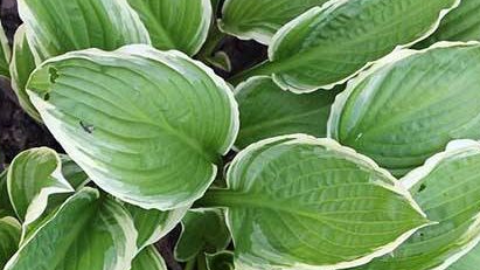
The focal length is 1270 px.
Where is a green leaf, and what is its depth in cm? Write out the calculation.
Pixel: (311, 206)
Endpoints: (206, 199), (423, 215)
Apparent size = √((423 − 206)² + (215 − 199)²) = 218 px
Physical size ≈ 11.9 cm
Depth = focal length × physical size / apparent size = 1270 × 11.9 / 218 = 69.3 cm
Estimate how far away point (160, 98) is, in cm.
69.0
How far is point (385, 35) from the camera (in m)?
0.743
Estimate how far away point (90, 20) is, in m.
0.706
